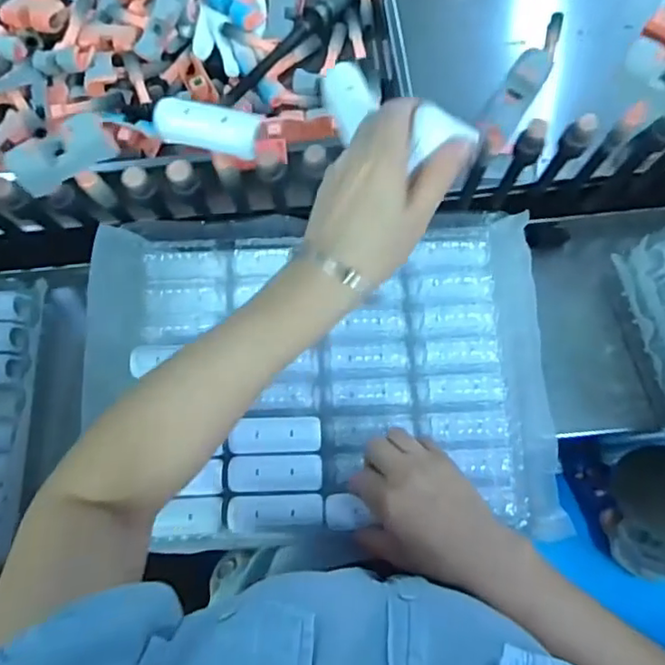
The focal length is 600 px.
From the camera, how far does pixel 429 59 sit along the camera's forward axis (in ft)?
3.572

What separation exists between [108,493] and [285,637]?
0.137 metres

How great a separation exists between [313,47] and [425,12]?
1.360 feet

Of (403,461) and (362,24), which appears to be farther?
(362,24)

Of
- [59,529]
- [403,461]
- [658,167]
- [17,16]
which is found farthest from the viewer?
[17,16]

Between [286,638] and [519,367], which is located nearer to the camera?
[286,638]

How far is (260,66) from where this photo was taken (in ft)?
2.349

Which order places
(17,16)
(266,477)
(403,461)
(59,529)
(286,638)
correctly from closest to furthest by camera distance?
1. (286,638)
2. (59,529)
3. (403,461)
4. (266,477)
5. (17,16)

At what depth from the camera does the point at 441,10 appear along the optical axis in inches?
41.16

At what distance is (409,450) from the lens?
1.452ft

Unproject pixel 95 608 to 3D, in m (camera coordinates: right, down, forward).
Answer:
(-0.114, 0.133, 0.287)

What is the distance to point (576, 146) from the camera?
0.525 m

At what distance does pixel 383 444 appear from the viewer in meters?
0.448

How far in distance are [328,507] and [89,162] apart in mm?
329

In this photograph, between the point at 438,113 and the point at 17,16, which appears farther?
the point at 17,16

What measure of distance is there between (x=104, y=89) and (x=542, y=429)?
62.8 centimetres

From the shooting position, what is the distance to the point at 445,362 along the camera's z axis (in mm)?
525

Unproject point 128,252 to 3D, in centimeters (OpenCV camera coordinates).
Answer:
(-18.4, -7.2, 53.8)

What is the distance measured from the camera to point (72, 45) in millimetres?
710

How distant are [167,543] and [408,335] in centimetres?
27.1

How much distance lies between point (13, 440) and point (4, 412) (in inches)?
1.20

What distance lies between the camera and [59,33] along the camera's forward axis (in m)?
0.737

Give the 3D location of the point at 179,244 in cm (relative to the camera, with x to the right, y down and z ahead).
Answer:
(-13.5, -7.8, 52.9)
